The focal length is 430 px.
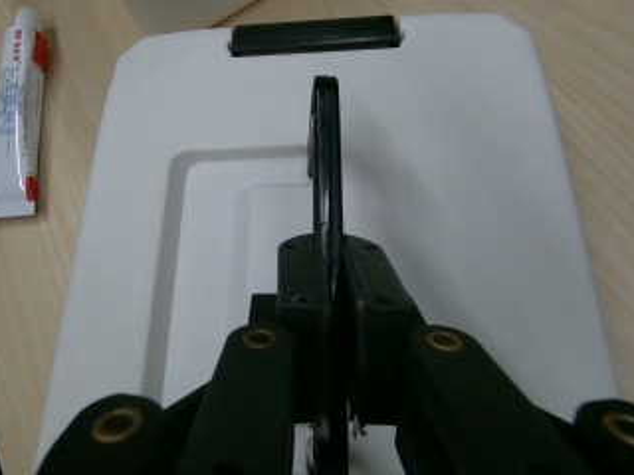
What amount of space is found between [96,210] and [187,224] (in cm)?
3.5

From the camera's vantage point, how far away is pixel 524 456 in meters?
0.050

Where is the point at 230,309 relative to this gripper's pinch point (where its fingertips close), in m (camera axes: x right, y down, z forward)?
(-0.027, 0.016, 0.020)

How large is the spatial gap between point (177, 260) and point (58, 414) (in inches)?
2.28

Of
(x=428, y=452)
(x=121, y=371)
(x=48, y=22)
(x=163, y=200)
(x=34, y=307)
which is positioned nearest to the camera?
(x=428, y=452)

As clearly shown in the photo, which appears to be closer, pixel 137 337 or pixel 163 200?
pixel 137 337

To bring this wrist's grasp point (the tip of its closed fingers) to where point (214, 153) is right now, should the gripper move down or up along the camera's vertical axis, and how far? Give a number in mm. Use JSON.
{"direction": "up", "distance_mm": 39}

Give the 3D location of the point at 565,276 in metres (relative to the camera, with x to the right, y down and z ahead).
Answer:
(0.065, 0.010, 0.119)

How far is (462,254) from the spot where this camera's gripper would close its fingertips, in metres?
0.045

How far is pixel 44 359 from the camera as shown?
0.660ft

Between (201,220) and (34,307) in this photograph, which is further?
(34,307)

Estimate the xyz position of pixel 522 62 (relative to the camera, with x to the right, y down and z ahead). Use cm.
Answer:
(7.4, -6.3, 16.1)

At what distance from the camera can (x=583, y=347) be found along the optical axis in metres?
0.107

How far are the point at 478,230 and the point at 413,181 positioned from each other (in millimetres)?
26

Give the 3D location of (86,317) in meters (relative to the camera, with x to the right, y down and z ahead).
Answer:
(-0.074, 0.026, 0.131)

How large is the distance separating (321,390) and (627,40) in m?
0.245

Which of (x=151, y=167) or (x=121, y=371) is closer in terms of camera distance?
(x=121, y=371)

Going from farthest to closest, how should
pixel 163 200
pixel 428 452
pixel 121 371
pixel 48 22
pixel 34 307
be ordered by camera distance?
pixel 48 22 → pixel 34 307 → pixel 163 200 → pixel 121 371 → pixel 428 452

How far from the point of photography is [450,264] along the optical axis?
12.7cm

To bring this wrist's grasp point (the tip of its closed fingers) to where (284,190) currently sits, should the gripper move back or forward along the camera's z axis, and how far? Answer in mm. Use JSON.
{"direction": "forward", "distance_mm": 37}

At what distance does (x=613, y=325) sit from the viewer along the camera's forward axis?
0.606 feet

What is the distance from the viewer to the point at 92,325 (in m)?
0.130

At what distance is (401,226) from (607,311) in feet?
0.365

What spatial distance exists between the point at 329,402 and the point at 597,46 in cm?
23.5

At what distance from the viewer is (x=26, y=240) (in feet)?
0.725

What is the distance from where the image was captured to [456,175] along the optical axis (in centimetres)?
14.2

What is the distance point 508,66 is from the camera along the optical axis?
0.160 meters
